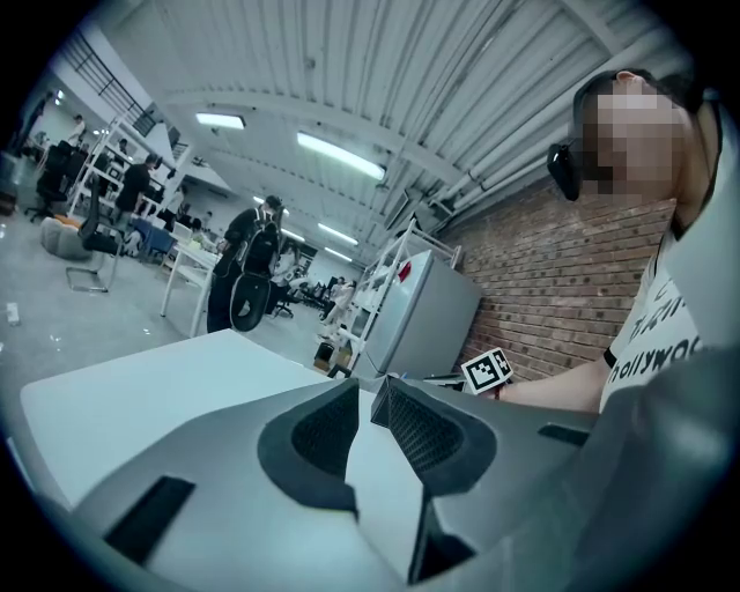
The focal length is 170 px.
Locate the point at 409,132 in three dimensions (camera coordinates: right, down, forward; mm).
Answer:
(419, -1789, 1508)

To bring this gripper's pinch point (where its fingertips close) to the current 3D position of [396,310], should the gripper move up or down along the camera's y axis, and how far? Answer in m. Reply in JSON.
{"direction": "down", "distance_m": 0.069}

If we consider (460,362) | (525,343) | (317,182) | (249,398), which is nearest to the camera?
(249,398)

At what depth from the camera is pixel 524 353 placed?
77.2 centimetres

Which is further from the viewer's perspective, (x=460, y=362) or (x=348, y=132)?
(x=348, y=132)

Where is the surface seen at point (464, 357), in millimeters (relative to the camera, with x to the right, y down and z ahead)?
(694, 490, 1184)

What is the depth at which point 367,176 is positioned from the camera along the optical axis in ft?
8.523

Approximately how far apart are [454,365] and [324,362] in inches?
66.58

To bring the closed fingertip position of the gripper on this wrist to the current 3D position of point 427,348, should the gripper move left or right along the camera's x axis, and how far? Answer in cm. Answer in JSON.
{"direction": "right", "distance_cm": 35.9}

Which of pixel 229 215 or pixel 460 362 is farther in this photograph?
pixel 229 215

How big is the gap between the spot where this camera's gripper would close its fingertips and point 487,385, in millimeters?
299

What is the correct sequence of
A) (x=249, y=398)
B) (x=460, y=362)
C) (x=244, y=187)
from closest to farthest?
1. (x=249, y=398)
2. (x=460, y=362)
3. (x=244, y=187)

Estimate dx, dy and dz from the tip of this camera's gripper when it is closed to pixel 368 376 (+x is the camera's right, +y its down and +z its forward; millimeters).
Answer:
(-34, 512, 1004)

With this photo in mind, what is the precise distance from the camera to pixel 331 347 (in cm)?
242.1

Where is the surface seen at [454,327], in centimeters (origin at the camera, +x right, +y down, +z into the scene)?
(58.5, 24.6, 115.3)

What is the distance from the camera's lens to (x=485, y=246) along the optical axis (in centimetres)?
148.2

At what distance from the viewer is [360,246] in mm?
4324

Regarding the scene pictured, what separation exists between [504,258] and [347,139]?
2.429m

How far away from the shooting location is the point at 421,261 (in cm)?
116.1

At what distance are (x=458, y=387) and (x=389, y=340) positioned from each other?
0.772 metres

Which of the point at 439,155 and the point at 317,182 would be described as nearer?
the point at 439,155

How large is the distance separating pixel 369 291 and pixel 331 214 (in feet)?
8.773

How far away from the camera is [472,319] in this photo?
3.910ft

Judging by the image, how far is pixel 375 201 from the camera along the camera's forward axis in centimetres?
324.8

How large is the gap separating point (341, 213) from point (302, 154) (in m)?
1.630

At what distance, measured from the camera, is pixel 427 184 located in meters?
2.236

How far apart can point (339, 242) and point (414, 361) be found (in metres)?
3.878
